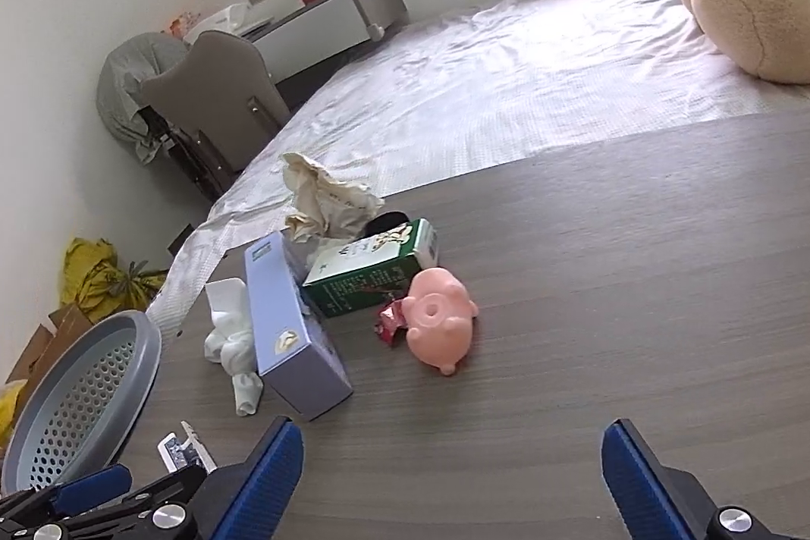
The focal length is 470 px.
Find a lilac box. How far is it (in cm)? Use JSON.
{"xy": [299, 360], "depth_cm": 21.8}
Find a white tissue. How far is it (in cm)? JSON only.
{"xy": [328, 209], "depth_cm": 30.9}
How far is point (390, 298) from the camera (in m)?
0.273
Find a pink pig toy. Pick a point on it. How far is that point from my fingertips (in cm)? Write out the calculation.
Where the fingertips would meet: at (457, 429), depth: about 12.9 cm
Pink pig toy: at (437, 309), depth: about 22.3 cm
Forward = object depth - fingertip depth = 22.3 - 12.9 = 9.4 cm
Right of the fingertips: about -0.9 cm
Down from the fingertips: about -3.3 cm
Straight-line distance = sqrt(forward^2 + right^2 + down^2) = sqrt(9.4^2 + (-0.9)^2 + (-3.3)^2) = 10.0 cm
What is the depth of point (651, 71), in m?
0.600
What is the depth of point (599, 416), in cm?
18.1
